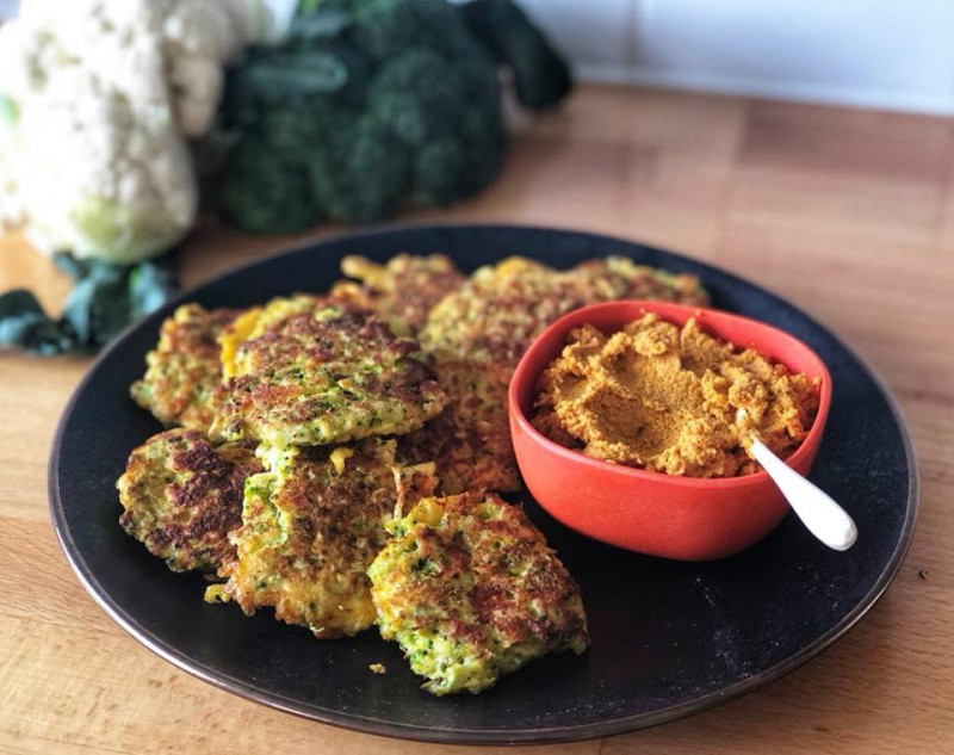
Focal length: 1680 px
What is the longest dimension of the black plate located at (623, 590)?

I'd say 28.1cm.

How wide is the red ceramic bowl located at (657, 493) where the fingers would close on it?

Maybe 9.9cm.

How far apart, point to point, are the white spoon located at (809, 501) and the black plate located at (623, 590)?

Best guess: 7.5cm.

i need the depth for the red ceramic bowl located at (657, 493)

Its depth is about 54.4cm.

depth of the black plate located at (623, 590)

It's 56.9cm away.

